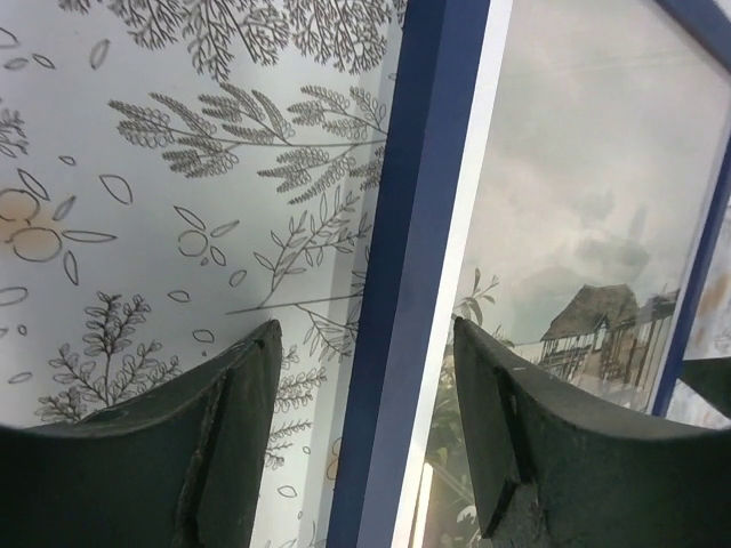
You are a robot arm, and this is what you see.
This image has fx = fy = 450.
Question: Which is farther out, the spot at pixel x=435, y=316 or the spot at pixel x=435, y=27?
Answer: the spot at pixel x=435, y=316

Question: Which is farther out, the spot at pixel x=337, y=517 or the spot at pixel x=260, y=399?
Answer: the spot at pixel x=337, y=517

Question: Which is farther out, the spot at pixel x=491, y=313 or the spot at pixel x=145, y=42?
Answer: the spot at pixel x=491, y=313

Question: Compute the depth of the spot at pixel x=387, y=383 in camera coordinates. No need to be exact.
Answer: 7 inches

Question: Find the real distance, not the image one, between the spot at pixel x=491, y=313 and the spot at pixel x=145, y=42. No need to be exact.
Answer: 7 inches

